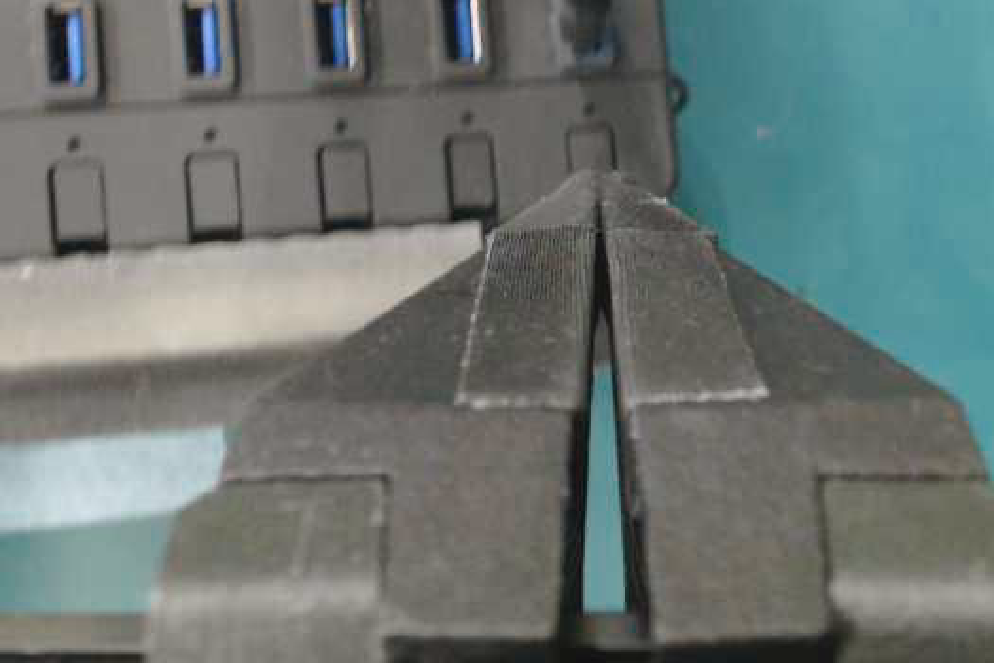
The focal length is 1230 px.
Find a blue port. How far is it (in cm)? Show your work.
Position in the image: (65, 19)
Endpoints: (67, 4), (67, 86)
Span in pixels = 86 - 4 = 82 px
Actual span ≈ 1.3 cm
Distance from the camera = focal length · actual span / span in pixels = 1230 · 1.3 / 82 = 19.5 cm
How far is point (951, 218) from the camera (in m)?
0.27
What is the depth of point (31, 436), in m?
0.20
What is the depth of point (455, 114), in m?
0.20
